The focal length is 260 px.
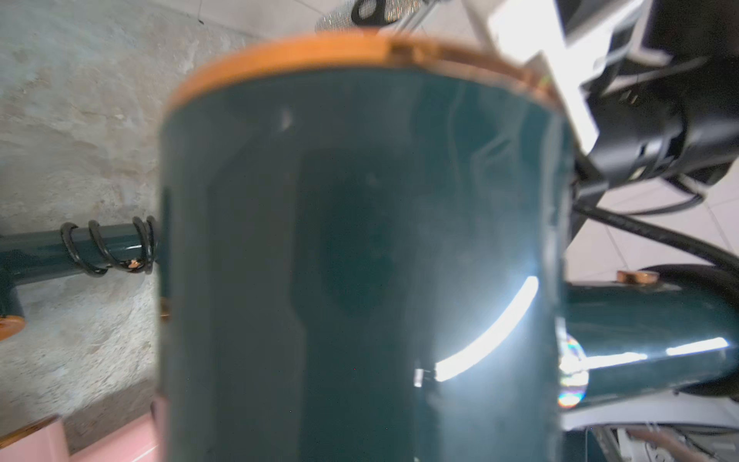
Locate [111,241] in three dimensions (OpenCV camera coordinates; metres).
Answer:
(-0.195, 0.000, 0.203)

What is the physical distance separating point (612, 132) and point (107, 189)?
40.7cm

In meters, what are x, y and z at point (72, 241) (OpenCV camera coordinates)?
(-0.211, 0.000, 0.189)

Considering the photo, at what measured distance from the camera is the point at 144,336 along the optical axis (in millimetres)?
230

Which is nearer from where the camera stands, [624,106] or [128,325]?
[624,106]

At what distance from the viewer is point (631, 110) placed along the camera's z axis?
15.7 centimetres

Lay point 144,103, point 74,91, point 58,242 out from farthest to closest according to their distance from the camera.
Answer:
point 144,103 > point 74,91 > point 58,242

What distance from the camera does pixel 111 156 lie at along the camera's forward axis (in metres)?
0.261

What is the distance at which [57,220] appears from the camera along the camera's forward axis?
219mm

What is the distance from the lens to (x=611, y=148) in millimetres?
157

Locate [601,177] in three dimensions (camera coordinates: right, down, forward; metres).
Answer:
(0.138, -0.034, 0.147)

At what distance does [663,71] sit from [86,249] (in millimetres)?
405

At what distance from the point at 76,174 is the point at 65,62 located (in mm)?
122

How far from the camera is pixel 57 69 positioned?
25.6 cm

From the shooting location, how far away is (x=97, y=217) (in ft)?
0.775

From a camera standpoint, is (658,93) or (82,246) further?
(82,246)

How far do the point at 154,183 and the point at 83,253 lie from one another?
10.9 centimetres

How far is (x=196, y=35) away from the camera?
381 millimetres

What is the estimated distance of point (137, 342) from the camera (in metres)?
0.226

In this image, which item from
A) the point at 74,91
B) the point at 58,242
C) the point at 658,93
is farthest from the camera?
the point at 74,91

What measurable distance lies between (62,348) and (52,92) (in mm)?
227

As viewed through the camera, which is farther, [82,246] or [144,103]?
[144,103]

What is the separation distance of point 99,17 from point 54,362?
0.355m
